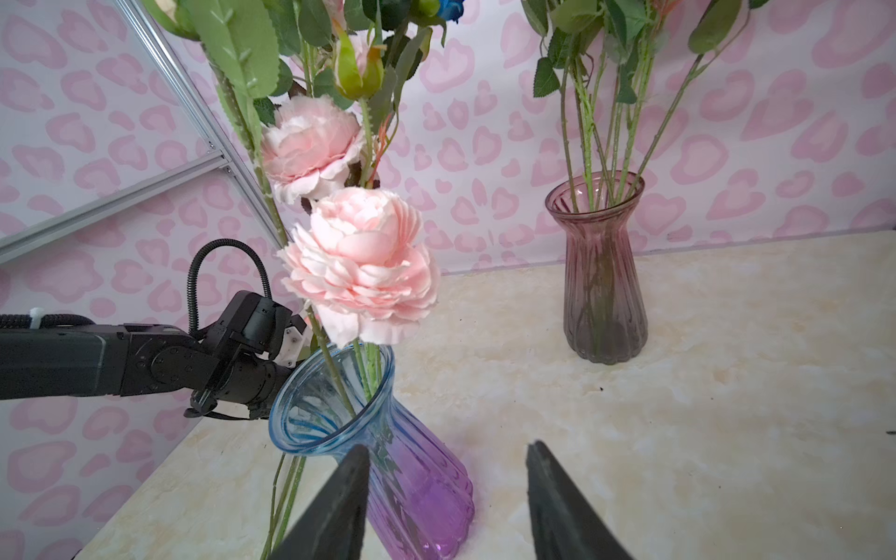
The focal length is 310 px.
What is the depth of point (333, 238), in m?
0.13
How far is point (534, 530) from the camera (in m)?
0.08
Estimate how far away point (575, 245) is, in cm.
35.7
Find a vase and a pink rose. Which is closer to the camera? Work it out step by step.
Vase: at (421, 508), depth ~ 27.7 cm
Pink rose: at (368, 278), depth ~ 13.1 cm
Depths: 13.1 < 27.7
Answer: pink rose
